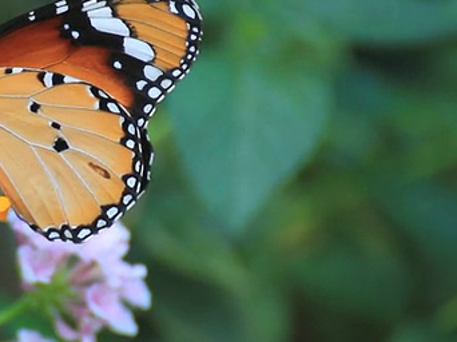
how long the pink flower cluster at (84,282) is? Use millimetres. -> 26
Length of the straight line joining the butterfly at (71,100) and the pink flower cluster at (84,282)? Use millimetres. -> 28
